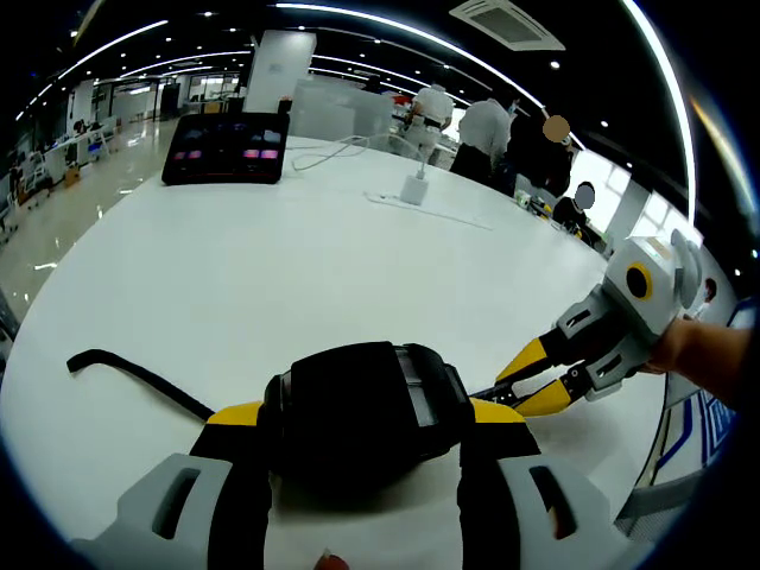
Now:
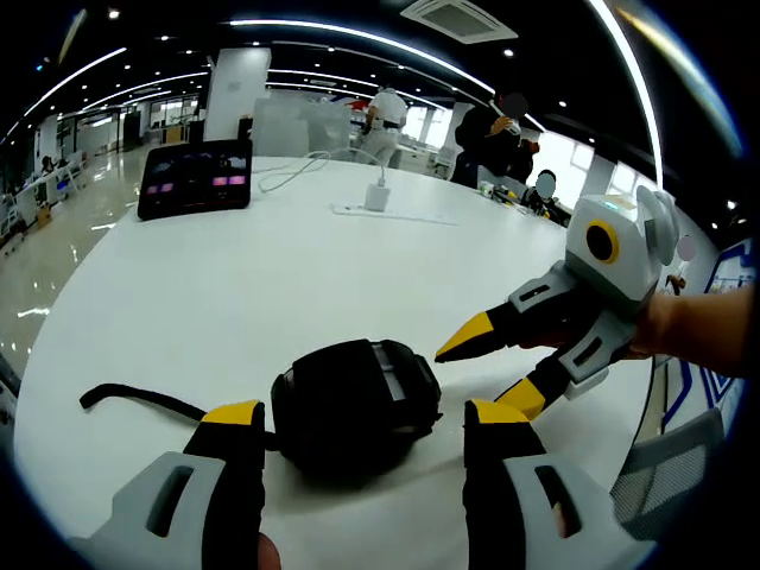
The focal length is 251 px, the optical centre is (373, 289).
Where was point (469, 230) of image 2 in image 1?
[504, 238]
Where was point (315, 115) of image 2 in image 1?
[356, 103]
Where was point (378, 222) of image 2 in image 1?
[412, 216]
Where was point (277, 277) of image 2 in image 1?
[298, 259]
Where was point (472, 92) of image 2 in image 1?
[515, 100]
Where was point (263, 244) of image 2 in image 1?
[288, 222]
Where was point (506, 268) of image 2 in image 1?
[538, 283]
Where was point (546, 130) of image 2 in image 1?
[586, 148]
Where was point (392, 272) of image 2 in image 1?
[423, 270]
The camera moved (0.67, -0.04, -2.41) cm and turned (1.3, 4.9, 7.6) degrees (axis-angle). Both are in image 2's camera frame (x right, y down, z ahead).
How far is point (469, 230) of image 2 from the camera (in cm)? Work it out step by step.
Same point in image 1: (504, 238)
Lens distortion: too large to triangulate
Depth by eye ~ 56.2 cm
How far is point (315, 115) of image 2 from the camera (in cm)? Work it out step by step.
Same point in image 1: (356, 103)
Lens distortion: too large to triangulate
Depth by eye ~ 88.3 cm
